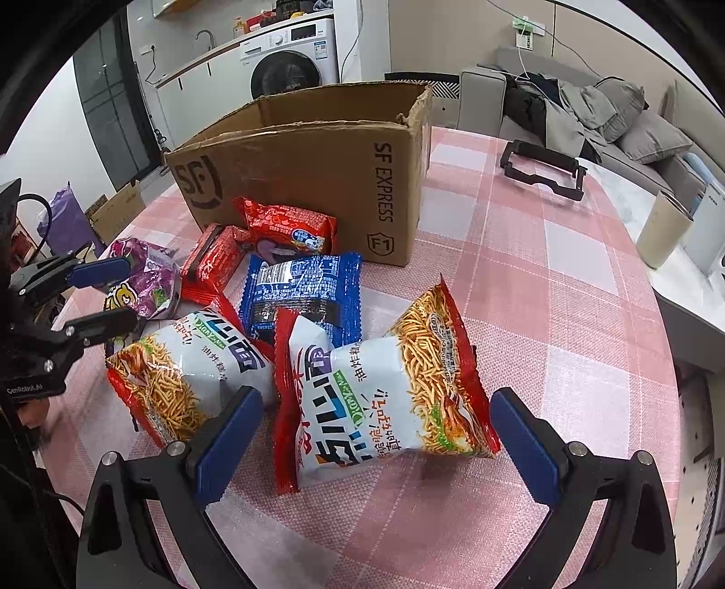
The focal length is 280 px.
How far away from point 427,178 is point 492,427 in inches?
10.07

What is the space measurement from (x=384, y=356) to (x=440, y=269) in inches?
4.43

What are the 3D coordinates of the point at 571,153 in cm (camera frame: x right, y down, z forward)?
(79.5, -64.9, 77.5)

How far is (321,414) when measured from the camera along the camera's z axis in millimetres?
94

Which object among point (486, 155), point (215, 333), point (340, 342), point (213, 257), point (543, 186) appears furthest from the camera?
point (486, 155)

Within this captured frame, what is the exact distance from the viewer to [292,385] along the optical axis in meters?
0.111

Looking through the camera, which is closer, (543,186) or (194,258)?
(194,258)

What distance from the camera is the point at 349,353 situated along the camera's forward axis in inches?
3.87

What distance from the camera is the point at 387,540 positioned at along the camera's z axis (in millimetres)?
95

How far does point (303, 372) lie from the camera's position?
10.2 cm

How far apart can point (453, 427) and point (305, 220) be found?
0.136 meters

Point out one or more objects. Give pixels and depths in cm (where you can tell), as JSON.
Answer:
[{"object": "table", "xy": [544, 295], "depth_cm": 17.2}, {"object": "open cardboard box", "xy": [295, 172], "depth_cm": 14.6}, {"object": "beige cup", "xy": [664, 229]}, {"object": "white-and-red noodle snack bag", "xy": [385, 399], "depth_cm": 9.0}, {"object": "blue packet", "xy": [304, 290], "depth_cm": 14.9}, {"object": "purple bag", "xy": [150, 277], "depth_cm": 14.7}]

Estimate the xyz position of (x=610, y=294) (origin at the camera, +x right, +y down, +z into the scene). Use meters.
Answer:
(0.196, -0.016, 0.170)

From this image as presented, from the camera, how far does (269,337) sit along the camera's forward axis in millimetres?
145

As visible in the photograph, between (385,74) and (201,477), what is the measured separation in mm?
2091

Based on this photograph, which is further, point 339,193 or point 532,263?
point 532,263

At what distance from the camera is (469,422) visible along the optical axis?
0.096 metres

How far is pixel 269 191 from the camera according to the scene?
0.163 metres
